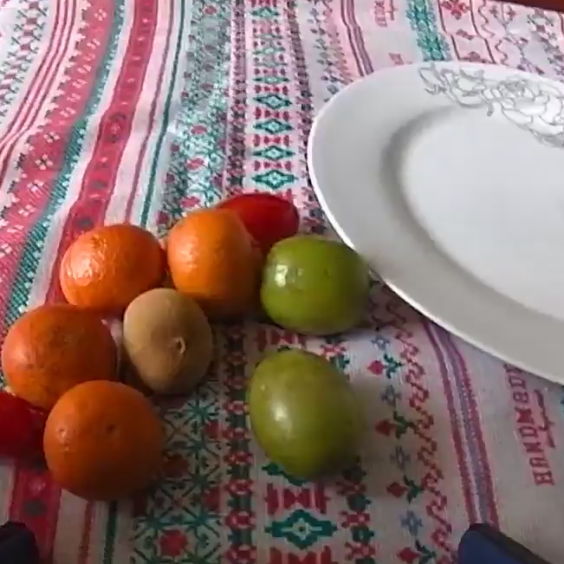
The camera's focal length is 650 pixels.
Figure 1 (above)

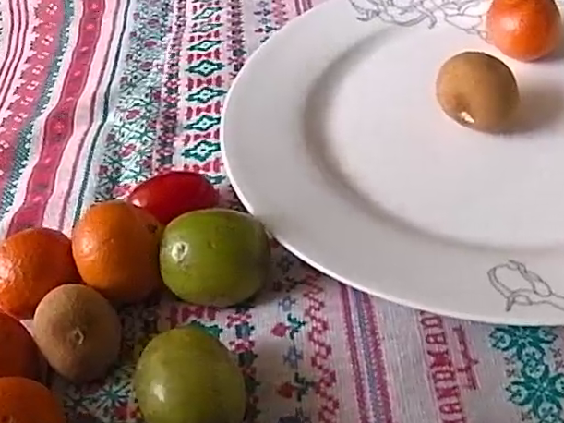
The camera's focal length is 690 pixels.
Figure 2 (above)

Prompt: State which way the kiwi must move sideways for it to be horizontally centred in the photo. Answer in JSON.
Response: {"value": "right"}

